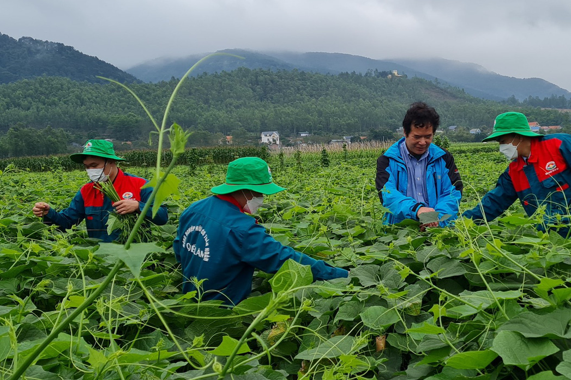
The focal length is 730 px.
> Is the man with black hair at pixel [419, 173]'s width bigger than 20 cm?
Yes.
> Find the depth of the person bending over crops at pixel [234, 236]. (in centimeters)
313.1 cm.
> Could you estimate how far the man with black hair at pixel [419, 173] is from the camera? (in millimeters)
4876 mm.
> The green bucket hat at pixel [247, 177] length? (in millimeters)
288 mm.
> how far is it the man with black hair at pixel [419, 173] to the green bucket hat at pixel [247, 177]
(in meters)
1.799 m.
